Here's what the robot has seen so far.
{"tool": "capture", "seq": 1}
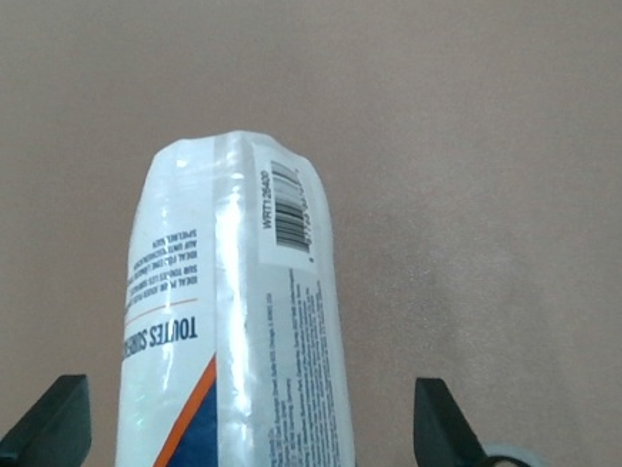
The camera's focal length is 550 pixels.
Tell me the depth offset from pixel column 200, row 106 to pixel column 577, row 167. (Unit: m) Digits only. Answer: -0.049
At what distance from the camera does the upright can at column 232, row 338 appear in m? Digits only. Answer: 0.150
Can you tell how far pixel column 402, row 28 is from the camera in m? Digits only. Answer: 0.285
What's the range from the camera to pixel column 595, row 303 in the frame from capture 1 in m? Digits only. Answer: 0.217
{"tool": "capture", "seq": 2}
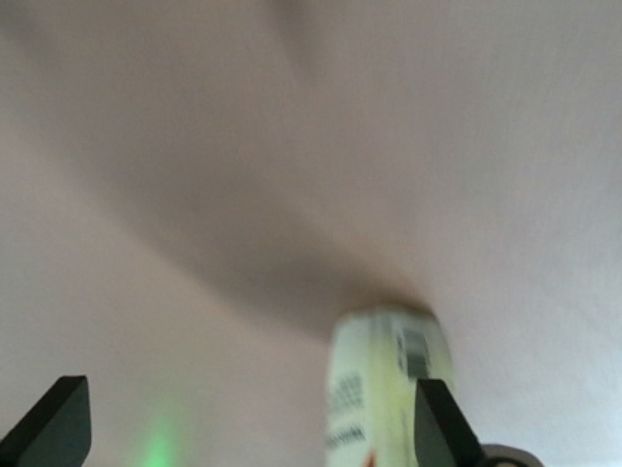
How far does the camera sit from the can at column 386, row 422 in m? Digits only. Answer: 0.294
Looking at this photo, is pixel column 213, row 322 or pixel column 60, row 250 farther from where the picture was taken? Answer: pixel column 213, row 322
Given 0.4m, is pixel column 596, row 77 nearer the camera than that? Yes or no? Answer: Yes
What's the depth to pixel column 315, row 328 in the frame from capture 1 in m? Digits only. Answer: 0.164
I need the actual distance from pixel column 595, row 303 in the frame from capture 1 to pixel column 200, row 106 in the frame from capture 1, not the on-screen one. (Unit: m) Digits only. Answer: 0.204
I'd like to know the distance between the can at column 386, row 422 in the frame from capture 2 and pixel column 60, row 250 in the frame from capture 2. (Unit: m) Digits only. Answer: 0.196
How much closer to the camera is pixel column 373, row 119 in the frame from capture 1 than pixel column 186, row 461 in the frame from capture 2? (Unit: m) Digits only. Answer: 0.324
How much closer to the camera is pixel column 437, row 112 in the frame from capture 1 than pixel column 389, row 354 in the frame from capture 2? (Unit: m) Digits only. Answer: 0.053
